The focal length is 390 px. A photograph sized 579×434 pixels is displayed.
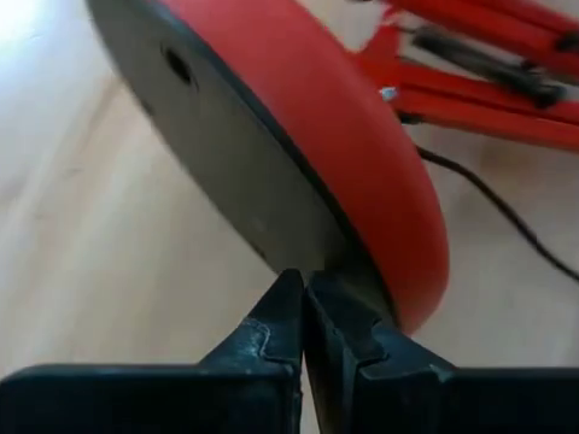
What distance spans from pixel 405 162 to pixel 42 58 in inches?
9.83

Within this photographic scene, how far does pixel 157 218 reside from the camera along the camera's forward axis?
215 millimetres

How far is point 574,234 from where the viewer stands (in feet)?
0.699

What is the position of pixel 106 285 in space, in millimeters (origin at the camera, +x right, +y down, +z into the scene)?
(-100, 37, 208)

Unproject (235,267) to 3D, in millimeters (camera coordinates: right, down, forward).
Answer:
(-29, 27, 210)

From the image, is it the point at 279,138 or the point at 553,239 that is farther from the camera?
the point at 553,239

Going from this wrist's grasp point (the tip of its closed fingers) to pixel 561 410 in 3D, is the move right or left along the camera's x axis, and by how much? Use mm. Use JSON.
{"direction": "right", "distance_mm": 21}

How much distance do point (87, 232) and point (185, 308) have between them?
71mm

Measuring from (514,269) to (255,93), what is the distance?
7.43 inches

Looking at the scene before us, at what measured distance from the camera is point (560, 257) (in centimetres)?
21.1

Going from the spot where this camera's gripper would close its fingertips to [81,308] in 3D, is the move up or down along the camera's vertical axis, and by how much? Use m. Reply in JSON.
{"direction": "down", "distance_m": 0.030}

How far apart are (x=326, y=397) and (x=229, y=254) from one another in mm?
140

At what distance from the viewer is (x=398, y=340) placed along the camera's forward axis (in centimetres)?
6.6

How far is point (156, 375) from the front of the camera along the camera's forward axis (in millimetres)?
33

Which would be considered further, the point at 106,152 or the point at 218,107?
the point at 106,152

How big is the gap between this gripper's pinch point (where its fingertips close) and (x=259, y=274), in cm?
10.2

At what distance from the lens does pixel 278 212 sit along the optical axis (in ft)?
0.357

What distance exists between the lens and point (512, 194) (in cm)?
21.7

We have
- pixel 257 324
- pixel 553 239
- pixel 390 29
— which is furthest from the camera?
pixel 553 239

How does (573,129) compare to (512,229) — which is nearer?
(573,129)

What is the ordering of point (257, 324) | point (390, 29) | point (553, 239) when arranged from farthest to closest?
1. point (553, 239)
2. point (390, 29)
3. point (257, 324)

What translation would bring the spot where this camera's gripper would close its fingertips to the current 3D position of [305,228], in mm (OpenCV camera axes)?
(0, -17, -9)

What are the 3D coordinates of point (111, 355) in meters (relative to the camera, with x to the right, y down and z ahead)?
(-0.095, 0.073, 0.201)

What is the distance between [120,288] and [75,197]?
0.060 m

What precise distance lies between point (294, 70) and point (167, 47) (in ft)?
0.112

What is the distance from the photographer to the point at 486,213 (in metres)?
0.215

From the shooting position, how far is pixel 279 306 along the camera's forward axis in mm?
79
